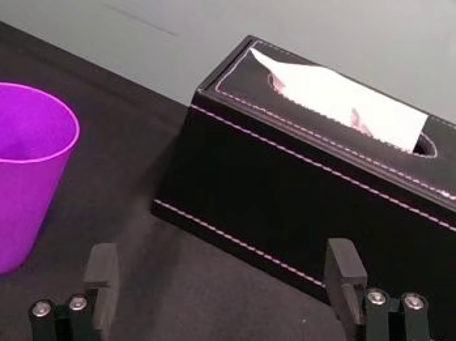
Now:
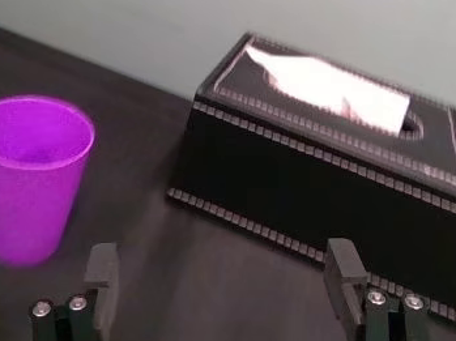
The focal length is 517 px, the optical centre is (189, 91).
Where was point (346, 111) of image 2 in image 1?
[357, 124]
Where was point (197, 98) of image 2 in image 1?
[197, 98]
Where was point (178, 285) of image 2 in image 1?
[161, 306]
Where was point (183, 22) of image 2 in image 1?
[176, 27]
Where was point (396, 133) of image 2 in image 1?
[410, 151]
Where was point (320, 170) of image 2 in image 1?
[328, 186]
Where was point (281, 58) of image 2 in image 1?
[287, 64]
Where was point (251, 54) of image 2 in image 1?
[256, 55]
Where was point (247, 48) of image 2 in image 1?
[251, 50]
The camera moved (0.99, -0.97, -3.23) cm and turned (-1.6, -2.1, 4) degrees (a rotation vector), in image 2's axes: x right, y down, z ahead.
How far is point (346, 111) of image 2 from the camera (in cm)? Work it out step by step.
Same point in image 1: (357, 124)
Lens distortion: small
With the camera's turn undone = (357, 124) rotated by (1.6, 2.1, -4) degrees = (379, 97)
Shift in x = 379 - 346 = 33 px
Pixels from centre = 379 - 189 = 190 px
Depth = (focal length · move right - pixels from centre · move ahead) / shift = (517 · 0.99 - 190 · (-3.23)) / 33 = (511.83 - (-613.7)) / 33 = 1125.53 / 33 = 34.1 cm
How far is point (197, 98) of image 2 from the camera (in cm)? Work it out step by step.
Same point in image 1: (197, 98)
Lens distortion: small
With the camera's turn undone = (197, 98) rotated by (1.6, 2.1, -4) degrees = (216, 82)
Shift in x = 216 - 197 = 19 px
Pixels from centre = 216 - 189 = 27 px
Depth = (focal length · move right - pixels from centre · move ahead) / shift = (517 · 0.99 - 27 · (-3.23)) / 19 = (511.83 - (-87.21)) / 19 = 599.04 / 19 = 31.5 cm
